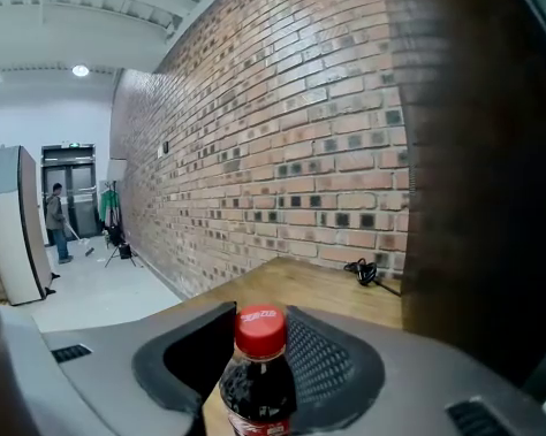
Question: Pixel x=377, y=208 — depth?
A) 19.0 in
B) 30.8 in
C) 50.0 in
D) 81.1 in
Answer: A) 19.0 in

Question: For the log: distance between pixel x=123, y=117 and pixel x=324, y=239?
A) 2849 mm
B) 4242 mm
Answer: B) 4242 mm

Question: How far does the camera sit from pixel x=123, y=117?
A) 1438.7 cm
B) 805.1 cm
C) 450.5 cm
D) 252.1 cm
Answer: D) 252.1 cm

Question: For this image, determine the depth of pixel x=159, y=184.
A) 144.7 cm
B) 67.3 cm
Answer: A) 144.7 cm

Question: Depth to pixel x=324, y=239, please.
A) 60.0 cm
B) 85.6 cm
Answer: A) 60.0 cm

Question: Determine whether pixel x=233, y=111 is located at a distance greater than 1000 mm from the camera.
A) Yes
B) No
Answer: B) No

